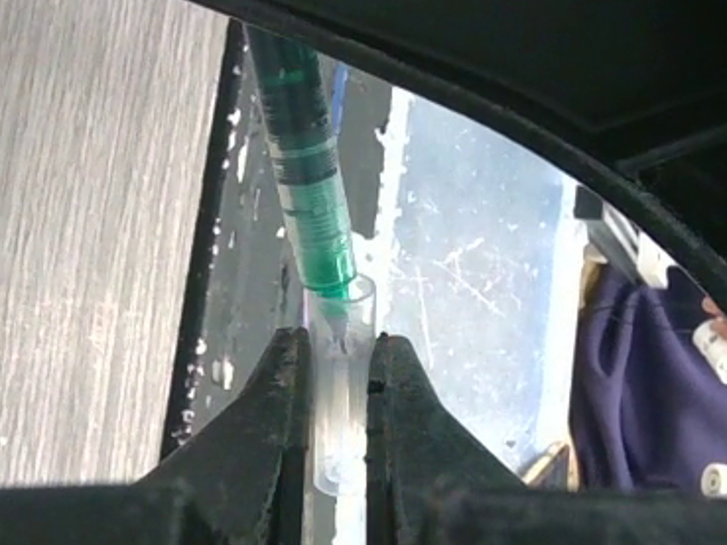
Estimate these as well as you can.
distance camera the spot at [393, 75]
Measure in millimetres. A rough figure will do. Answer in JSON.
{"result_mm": 104}
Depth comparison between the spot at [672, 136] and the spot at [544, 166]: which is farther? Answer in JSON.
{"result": "spot at [544, 166]"}
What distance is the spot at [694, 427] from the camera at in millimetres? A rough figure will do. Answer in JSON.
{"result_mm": 1047}
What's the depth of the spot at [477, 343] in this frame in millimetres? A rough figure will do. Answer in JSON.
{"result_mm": 493}
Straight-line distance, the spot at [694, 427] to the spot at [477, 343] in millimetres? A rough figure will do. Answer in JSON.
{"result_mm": 665}
